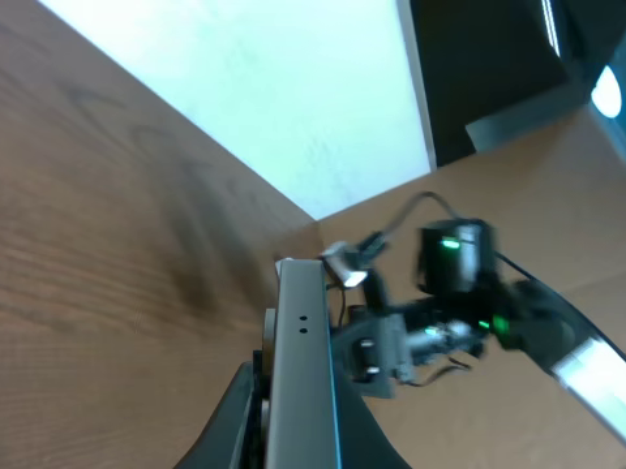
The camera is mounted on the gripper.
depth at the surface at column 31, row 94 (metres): 0.380
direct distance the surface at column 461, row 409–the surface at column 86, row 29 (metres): 0.999
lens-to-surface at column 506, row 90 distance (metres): 1.044
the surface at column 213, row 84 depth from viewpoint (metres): 0.642
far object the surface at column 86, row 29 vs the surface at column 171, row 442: surface at column 86, row 29
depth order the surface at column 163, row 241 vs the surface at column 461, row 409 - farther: surface at column 461, row 409
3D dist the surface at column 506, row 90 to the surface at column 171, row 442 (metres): 1.049
